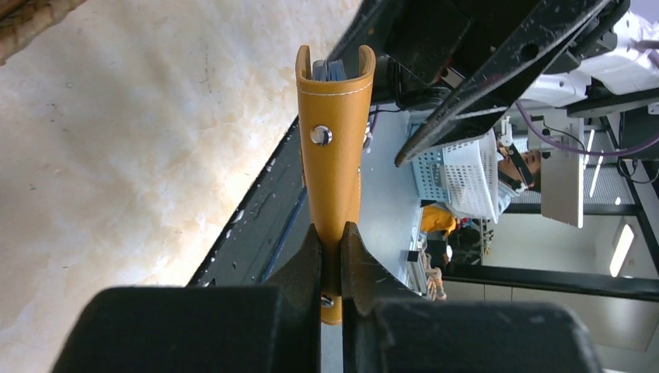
The surface at 495,48 appears at a camera distance of 19.6 centimetres.
Behind the surface at 635,308, at a greater camera distance, sits the surface at 519,259, by 105.3 centimetres.
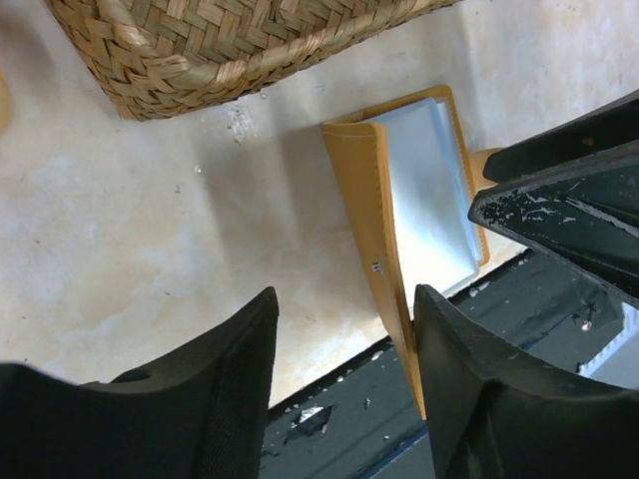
The surface at 248,401 appears at a camera distance of 9.8 centimetres.
Behind the surface at 596,159, at a greater camera distance, sits the surface at 469,212, by 3.4 centimetres.
